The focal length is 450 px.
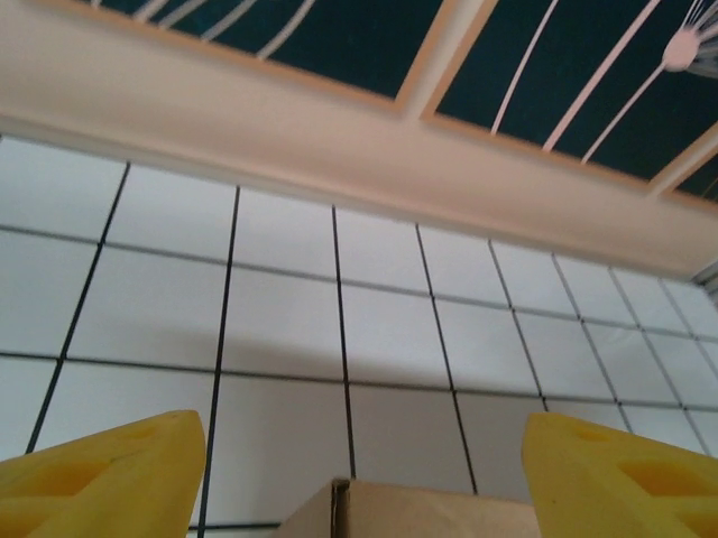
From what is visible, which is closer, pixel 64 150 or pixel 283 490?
pixel 283 490

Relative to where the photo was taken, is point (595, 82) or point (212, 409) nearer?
point (212, 409)

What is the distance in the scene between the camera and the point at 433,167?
495 mm

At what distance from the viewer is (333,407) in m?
0.338

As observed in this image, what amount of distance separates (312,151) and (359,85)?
3.35 inches

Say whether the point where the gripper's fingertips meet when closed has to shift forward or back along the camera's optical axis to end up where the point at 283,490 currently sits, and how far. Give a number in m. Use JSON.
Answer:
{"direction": "forward", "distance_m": 0.197}

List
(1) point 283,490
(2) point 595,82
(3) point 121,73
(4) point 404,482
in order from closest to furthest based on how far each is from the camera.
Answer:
1. (1) point 283,490
2. (4) point 404,482
3. (3) point 121,73
4. (2) point 595,82

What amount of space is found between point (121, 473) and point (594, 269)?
2.076 ft

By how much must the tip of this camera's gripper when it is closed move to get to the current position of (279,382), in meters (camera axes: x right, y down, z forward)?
(-0.059, 0.050, 0.240)

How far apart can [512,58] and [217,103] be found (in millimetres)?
276

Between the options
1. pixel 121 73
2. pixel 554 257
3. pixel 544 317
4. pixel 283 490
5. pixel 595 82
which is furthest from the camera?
pixel 554 257

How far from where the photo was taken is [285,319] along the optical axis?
0.369 meters

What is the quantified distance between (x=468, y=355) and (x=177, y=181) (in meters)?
0.319

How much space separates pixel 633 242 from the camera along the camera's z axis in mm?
635

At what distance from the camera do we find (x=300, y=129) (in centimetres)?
44.1

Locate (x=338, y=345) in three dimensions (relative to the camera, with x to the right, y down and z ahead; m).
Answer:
(-0.016, 0.062, 0.373)

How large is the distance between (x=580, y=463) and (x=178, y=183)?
1.359ft

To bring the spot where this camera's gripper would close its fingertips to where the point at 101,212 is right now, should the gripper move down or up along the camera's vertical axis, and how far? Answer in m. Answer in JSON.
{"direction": "up", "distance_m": 0.083}

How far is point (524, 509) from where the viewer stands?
17.0cm

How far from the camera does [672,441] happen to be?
452 mm

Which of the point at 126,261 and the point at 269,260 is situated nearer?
the point at 126,261

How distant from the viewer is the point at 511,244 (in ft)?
1.812

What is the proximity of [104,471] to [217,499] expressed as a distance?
9.37 inches

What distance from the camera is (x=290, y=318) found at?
1.216 ft

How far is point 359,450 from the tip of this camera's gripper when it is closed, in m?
0.252

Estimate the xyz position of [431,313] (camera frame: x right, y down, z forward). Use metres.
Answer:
(0.073, 0.041, 0.433)

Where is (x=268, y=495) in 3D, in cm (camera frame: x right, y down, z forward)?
(-5.7, 14.5, 28.5)
